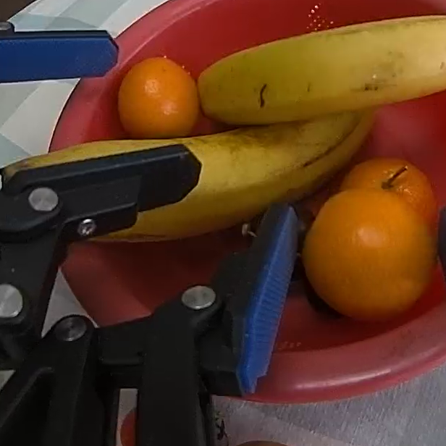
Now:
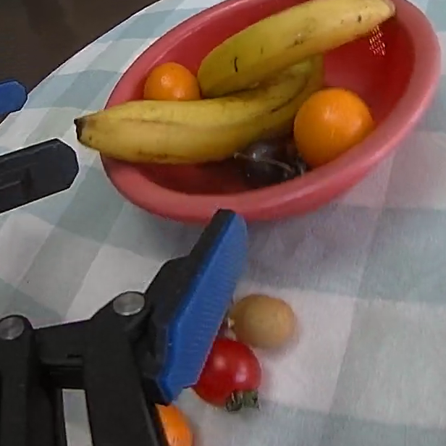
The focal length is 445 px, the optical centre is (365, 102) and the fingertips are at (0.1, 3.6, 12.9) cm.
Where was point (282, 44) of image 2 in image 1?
[345, 84]
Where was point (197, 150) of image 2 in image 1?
[185, 222]
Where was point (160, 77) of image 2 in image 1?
[144, 79]
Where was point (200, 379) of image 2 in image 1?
out of view
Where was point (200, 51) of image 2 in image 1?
[209, 49]
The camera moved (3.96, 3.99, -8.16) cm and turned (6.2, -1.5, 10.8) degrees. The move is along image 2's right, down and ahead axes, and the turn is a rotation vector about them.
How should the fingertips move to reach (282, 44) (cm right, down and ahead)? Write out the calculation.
Same point in image 1: (345, 84)
Lens distortion: small
With the camera's turn undone = (345, 84) rotated by (-6.2, 1.5, -10.8) degrees = (358, 135)
Shift in y = 135 − 44 = 91 px
Pixels from centre = 135 − 102 = 33 px
Depth = (focal length × move down − pixels from centre × move ahead) ÷ shift = (445 × 3.99 − 33 × (-8.16)) ÷ 91 = (1775.55 − (-269.28)) ÷ 91 = 2044.83 ÷ 91 = 22.5 cm
Right of the camera = (x − centre x) × depth ÷ focal length = (282 − 365) × 22.5 ÷ 445 = -4.2 cm
Down from the camera = (y − centre y) × depth ÷ focal length = (44 − 102) × 22.5 ÷ 445 = -2.9 cm
Offset = (right, down, depth) − fingertips = (-4.2, -2.9, 22.5) − (0.1, 3.6, 12.9) = (-4.3, -6.5, 9.6) cm
If I closed now, would that point be between the fingertips? no
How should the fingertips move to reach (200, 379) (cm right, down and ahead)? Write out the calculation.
Same point in image 1: out of view, so can't triangulate
Estimated depth ≈ 14.2 cm
Right of the camera ≈ -6.5 cm
Down from the camera ≈ 10.9 cm
Offset = (right, down, depth) − fingertips = (-6.5, 10.9, 14.2) − (0.1, 3.6, 12.9) = (-6.6, 7.3, 1.3) cm
If I closed now, would that point be between the fingertips? no
